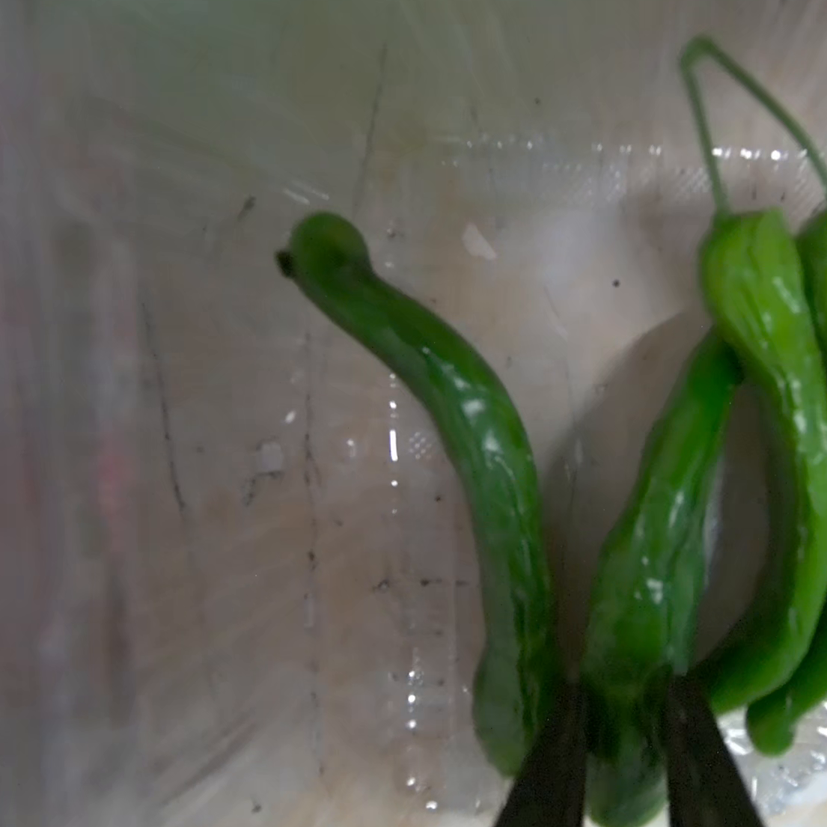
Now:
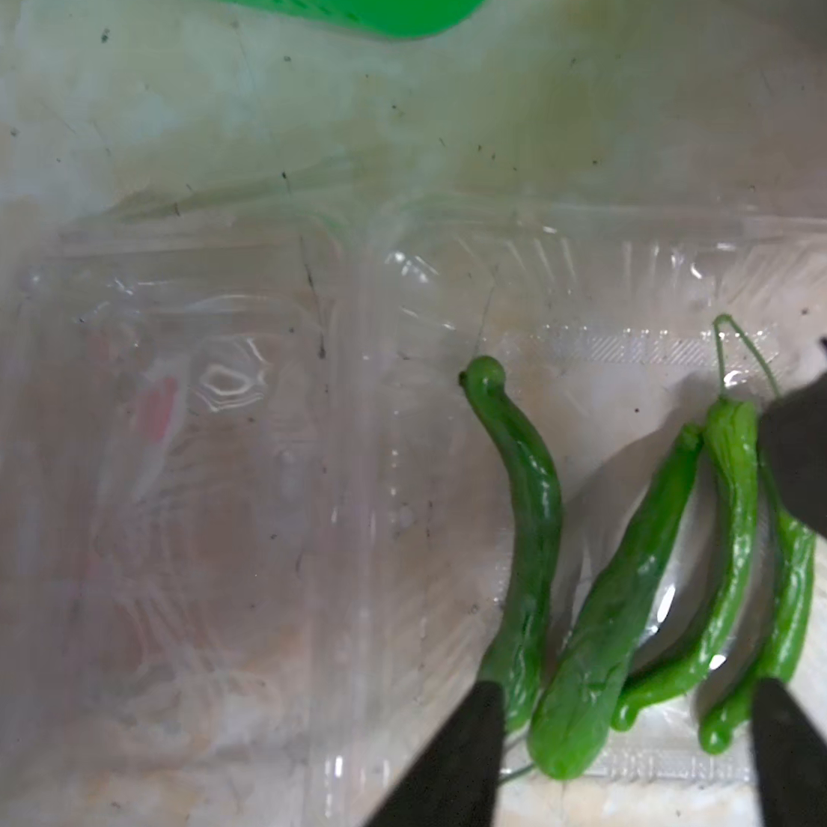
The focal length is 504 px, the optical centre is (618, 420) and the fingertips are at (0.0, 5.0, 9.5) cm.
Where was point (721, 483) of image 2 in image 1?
[758, 387]
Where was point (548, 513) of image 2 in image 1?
[501, 451]
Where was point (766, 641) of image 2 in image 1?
out of view
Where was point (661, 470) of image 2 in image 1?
[684, 377]
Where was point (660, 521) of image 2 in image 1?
[687, 441]
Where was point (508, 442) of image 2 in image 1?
[406, 356]
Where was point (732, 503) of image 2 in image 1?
[788, 412]
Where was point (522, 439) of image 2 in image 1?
[426, 344]
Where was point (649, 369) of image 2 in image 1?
[633, 214]
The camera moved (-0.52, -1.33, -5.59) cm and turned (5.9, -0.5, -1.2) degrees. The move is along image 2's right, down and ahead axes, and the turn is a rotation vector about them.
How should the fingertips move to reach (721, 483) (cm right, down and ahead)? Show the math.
In image 1: (758, 387)
Lens distortion: small, but non-square pixels can throw off triangulation
Estimated depth ~ 14.9 cm
Right of the camera ~ 3.1 cm
Down from the camera ~ 1.7 cm
From the fingertips = (right, down, depth) - fingertips = (3.1, 1.7, 14.9) - (0.0, 5.0, 9.5) = (3.1, -3.3, 5.4) cm
If I closed now, would that point be between the fingertips? no
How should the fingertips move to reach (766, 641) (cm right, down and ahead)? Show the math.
In image 1: out of view, so can't triangulate
Estimated depth ~ 15.7 cm
Right of the camera ~ 4.6 cm
Down from the camera ~ 6.4 cm
From the fingertips = (right, down, depth) - fingertips = (4.6, 6.4, 15.7) - (0.0, 5.0, 9.5) = (4.6, 1.4, 6.2) cm
If I closed now, would that point be between the fingertips? no
